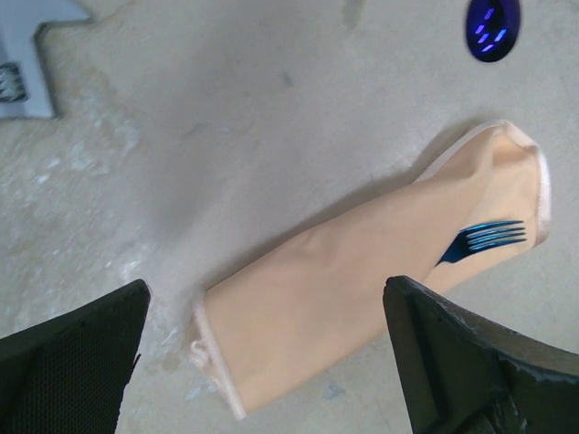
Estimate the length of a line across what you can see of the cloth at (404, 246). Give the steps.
True size ≈ 28.2 cm
Opposite edges: (199, 368), (545, 163)
Size in the image = √((545 - 199)² + (368 - 163)²) = 402 px
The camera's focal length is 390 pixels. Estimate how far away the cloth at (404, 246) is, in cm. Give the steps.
Depth = focal length × true size / size in the image = 390 × 28.2 / 402 = 27.4 cm
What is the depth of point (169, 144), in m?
0.248
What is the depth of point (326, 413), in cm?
30.9
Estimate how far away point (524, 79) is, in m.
0.291
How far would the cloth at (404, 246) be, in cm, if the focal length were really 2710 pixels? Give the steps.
Depth = focal length × true size / size in the image = 2710 × 28.2 / 402 = 190.1 cm
